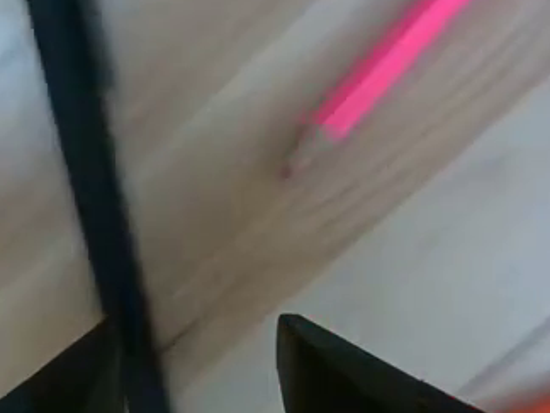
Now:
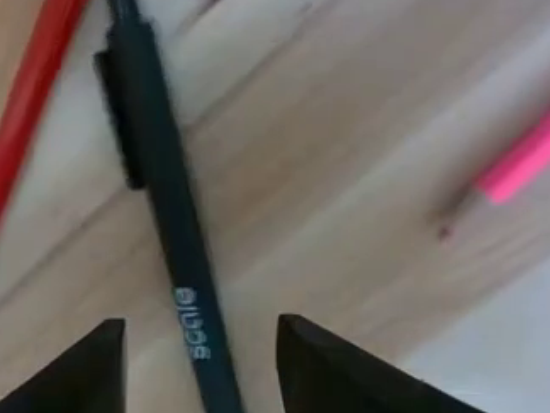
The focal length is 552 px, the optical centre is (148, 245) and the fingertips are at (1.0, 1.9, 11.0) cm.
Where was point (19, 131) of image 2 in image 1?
out of view
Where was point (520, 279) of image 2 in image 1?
[374, 228]
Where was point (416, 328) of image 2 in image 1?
[272, 288]
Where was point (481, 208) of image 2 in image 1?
[320, 146]
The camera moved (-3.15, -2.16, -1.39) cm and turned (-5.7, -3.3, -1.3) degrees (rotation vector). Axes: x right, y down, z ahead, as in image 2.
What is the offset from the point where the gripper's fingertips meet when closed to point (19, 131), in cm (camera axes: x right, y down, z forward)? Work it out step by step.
Match in image 1: out of view, so can't triangulate
Estimated depth: about 11.8 cm
Right of the camera = (x - centre x) * depth / focal length = (19 - 148) * 11.8 / 552 = -2.8 cm
Down from the camera = (y - centre y) * depth / focal length = (131 - 245) * 11.8 / 552 = -2.4 cm
From the fingertips = (right, down, depth) - fingertips = (-2.8, -2.4, 11.8) - (1.0, 1.9, 11.0) = (-3.8, -4.3, 0.8) cm
If I closed now, would that point be between the fingertips? no
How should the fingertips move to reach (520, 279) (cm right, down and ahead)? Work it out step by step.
Match in image 1: (374, 228)
Lens distortion: small
With the camera's turn undone = (374, 228) rotated by (5.7, 3.3, 1.3) degrees = (415, 177)
Disparity in x = 415 - 520 = -105 px
Pixels from centre = 415 - 148 = 267 px
Depth = (focal length * move right - pixels from centre * move ahead) / disparity = (552 * (-3.15) - 267 * (-1.39)) / (-105) = (-1738.8 - (-371.13)) / (-105) = -1367.67 / (-105) = 13.0 cm
Right of the camera = (x - centre x) * depth / focal length = (520 - 148) * 13.0 / 552 = 8.8 cm
Down from the camera = (y - centre y) * depth / focal length = (279 - 245) * 13.0 / 552 = 0.8 cm
From the fingertips = (right, down, depth) - fingertips = (8.8, 0.8, 13.0) - (1.0, 1.9, 11.0) = (7.8, -1.1, 2.0) cm
If I closed now, would that point be between the fingertips? no
